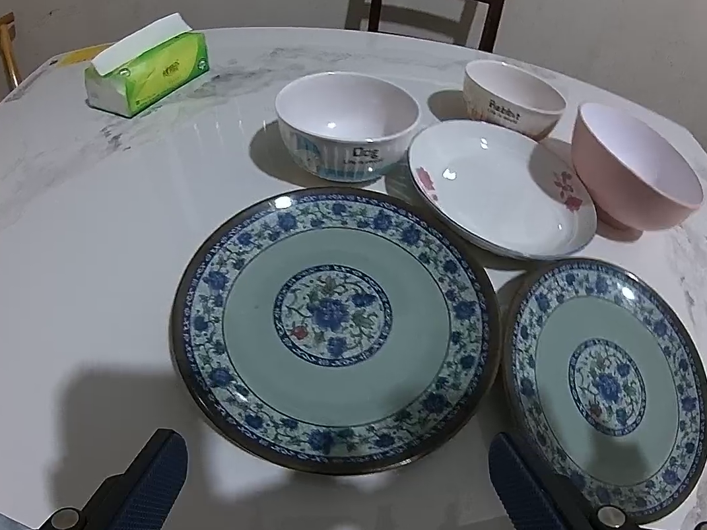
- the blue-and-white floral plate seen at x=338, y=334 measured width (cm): 19.3
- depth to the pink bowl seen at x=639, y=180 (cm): 24.3
